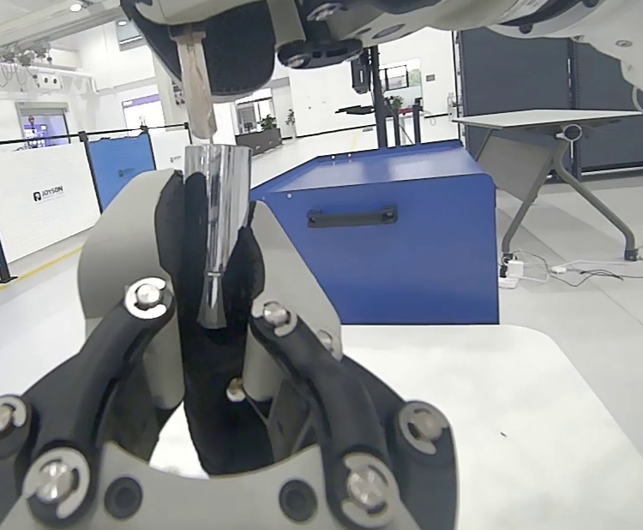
From this vantage point, how far off is the spot at pixel [45, 9]? No need to be exact. -> About 4523 mm.
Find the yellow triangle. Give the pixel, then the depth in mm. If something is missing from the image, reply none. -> none
Is it the case that the spot at pixel [576, 412] lies farther from the camera than the shiny chrome cylinder lock? Yes or no? If something is missing from the image, reply none. -> Yes
